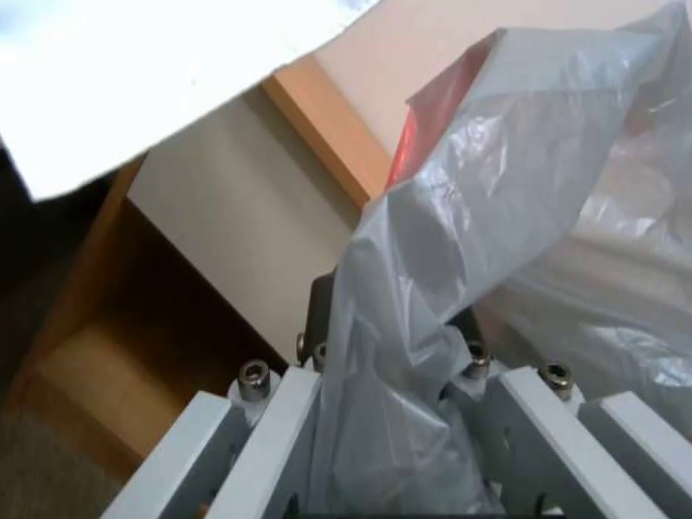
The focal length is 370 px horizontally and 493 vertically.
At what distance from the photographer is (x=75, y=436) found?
0.433 metres

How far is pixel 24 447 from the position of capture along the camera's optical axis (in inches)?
16.28

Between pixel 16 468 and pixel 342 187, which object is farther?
pixel 16 468

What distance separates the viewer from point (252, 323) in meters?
0.355

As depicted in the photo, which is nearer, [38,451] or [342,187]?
[342,187]

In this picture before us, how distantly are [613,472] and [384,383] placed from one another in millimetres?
46

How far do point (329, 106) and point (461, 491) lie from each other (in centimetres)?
36.4

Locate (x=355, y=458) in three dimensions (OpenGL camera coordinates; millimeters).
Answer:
(2, -38, -93)

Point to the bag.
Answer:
(452,241)

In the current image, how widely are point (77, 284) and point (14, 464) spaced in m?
0.180

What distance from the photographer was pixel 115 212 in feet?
1.090

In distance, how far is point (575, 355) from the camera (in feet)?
0.403

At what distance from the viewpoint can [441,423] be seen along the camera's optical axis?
0.091m

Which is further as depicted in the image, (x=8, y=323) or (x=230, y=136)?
(x=8, y=323)

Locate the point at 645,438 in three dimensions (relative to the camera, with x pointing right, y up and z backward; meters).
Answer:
(0.059, -0.027, -0.072)

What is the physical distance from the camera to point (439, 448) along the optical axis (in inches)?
3.56

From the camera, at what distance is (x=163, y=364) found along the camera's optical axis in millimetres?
524

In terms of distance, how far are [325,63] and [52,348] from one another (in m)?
0.461
